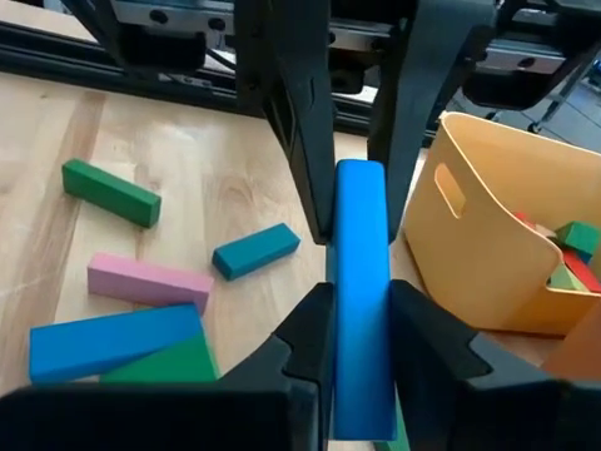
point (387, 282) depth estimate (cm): 11
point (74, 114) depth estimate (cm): 40
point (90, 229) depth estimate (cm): 30
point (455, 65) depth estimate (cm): 14
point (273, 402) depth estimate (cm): 4
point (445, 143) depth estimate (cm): 33
